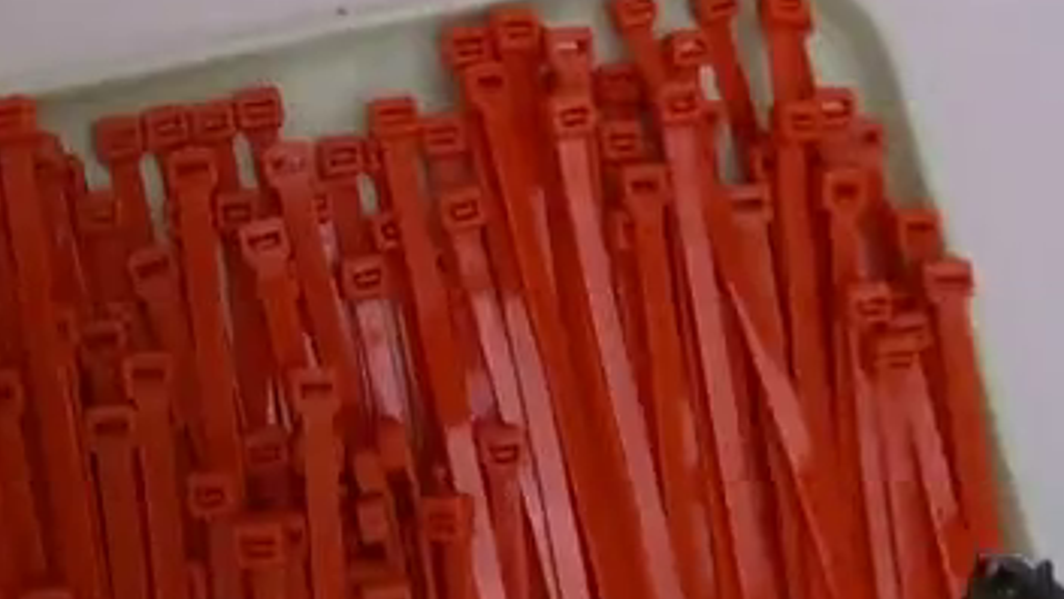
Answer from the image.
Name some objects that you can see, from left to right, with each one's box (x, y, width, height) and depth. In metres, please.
red cable tie: [166, 148, 76, 324], 0.229 m
red cable tie: [922, 257, 82, 297], 0.241 m

